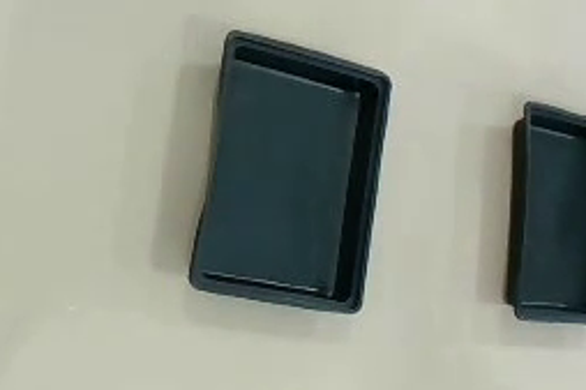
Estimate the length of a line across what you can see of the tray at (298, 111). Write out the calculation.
Actual size: about 12.6 cm
Edges: (213, 161), (375, 186)
Size in the image = sqrt((375 - 213)^2 + (186 - 161)^2) = 164 px
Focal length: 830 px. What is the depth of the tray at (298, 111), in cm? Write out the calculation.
Depth = focal length * actual size / size in the image = 830 * 12.6 / 164 = 63.8 cm
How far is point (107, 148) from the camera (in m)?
0.580
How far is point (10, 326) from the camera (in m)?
0.560
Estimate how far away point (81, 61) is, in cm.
57.2
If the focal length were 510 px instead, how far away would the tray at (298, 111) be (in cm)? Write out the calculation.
Depth = focal length * actual size / size in the image = 510 * 12.6 / 164 = 39.2 cm
